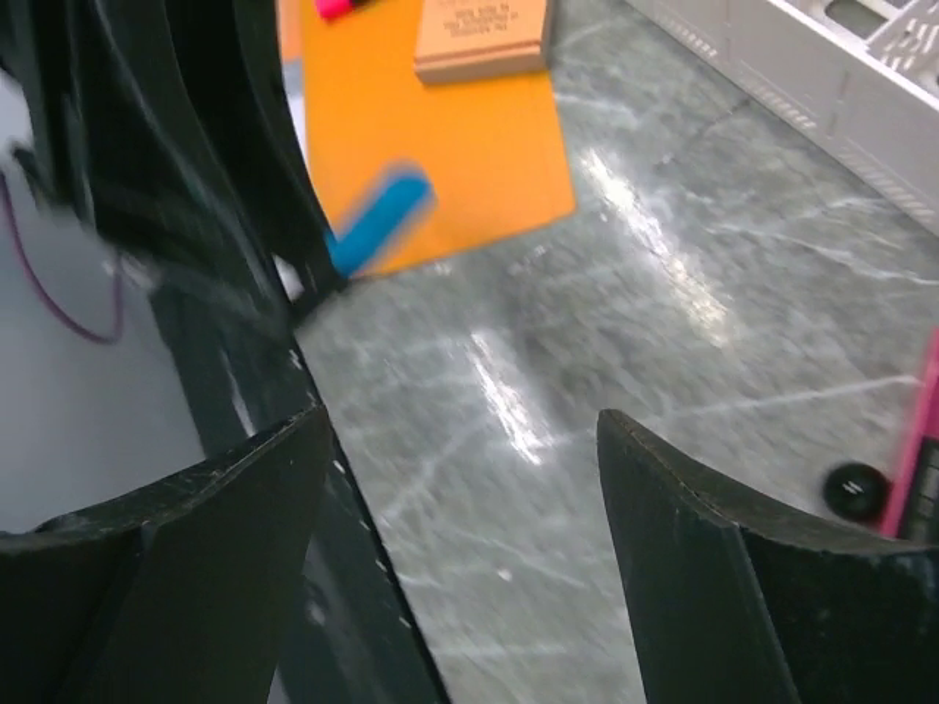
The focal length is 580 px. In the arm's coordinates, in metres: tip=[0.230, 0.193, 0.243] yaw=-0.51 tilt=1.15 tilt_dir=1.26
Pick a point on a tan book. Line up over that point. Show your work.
Tan book: at (471, 40)
Spot straight below the gripper: (624, 458)
Offset right in the image ≈ -0.093 m
Offset up in the image ≈ 0.314 m
Image right, in the arm's axes = (cos(yaw), sin(yaw)) = (cos(-0.51), sin(-0.51)) = (0.873, -0.488)
Image up, in the arm's axes = (-sin(yaw), cos(yaw)) = (0.488, 0.873)
Move = offset right * image right + offset up * image up = -0.093 * (0.873, -0.488) + 0.314 * (0.488, 0.873) = (0.072, 0.320) m
New position = tip + move = (0.230, 0.193) + (0.072, 0.320) = (0.302, 0.513) m
Distance to move = sqrt(0.072^2 + 0.320^2) = 0.328 m
Lined up already (within 0.02 m)? 0.328 >= 0.02, so no
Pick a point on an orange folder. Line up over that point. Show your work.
Orange folder: at (487, 143)
Spot straight below the gripper: (624, 458)
Offset right in the image ≈ -0.089 m
Offset up in the image ≈ 0.238 m
Image right, in the arm's axes = (cos(yaw), sin(yaw)) = (cos(-0.51), sin(-0.51)) = (0.873, -0.488)
Image up, in the arm's axes = (-sin(yaw), cos(yaw)) = (0.488, 0.873)
Move = offset right * image right + offset up * image up = -0.089 * (0.873, -0.488) + 0.238 * (0.488, 0.873) = (0.038, 0.251) m
New position = tip + move = (0.230, 0.193) + (0.038, 0.251) = (0.268, 0.444) m
Distance to move = sqrt(0.038^2 + 0.251^2) = 0.254 m
Lined up already (within 0.02 m)? 0.254 >= 0.02, so no
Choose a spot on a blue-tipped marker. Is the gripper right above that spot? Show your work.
Blue-tipped marker: at (402, 197)
Spot straight below the gripper: (624, 458)
Offset right in the image ≈ -0.026 m
Offset up in the image ≈ 0.074 m
Image right, in the arm's axes = (cos(yaw), sin(yaw)) = (cos(-0.51), sin(-0.51)) = (0.873, -0.488)
Image up, in the arm's axes = (-sin(yaw), cos(yaw)) = (0.488, 0.873)
Move = offset right * image right + offset up * image up = -0.026 * (0.873, -0.488) + 0.074 * (0.488, 0.873) = (0.013, 0.077) m
New position = tip + move = (0.230, 0.193) + (0.013, 0.077) = (0.243, 0.270) m
Distance to move = sqrt(0.013^2 + 0.077^2) = 0.078 m
Lined up (within 0.02 m)? 0.078 >= 0.02, so no
